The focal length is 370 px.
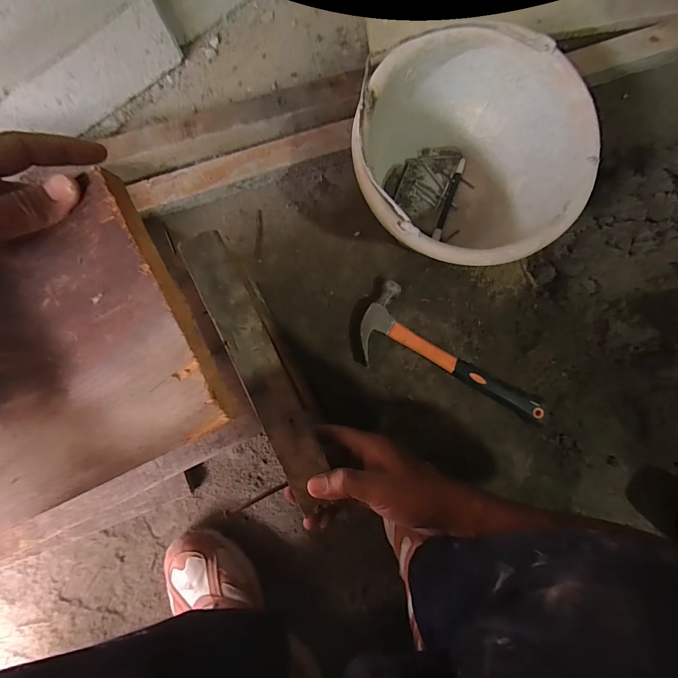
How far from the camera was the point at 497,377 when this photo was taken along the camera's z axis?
20.97 inches

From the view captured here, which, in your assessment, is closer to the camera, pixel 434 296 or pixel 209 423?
pixel 209 423

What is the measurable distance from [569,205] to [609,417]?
0.324m

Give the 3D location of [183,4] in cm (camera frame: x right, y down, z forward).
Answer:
(-21.4, -46.2, 50.7)

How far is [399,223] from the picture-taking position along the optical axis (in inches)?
14.68

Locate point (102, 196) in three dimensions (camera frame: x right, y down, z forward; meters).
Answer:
(-0.149, -0.090, 0.232)

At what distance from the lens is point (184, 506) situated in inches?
20.86

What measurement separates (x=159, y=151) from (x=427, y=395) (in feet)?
1.663

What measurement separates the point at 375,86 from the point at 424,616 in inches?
22.02

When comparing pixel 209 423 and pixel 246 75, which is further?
pixel 246 75

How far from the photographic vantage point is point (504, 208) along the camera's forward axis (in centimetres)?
50.3

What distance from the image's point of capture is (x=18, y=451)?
0.831 ft

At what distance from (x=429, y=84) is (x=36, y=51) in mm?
461

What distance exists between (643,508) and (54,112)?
3.261ft

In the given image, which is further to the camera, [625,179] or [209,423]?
[625,179]

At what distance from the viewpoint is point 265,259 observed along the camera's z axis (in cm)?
53.8

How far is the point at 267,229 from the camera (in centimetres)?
54.1

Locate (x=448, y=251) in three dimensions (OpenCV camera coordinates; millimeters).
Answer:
(112, -89, 375)

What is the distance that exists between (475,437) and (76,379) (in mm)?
482

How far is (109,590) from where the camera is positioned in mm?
523

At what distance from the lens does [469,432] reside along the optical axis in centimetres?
52.9
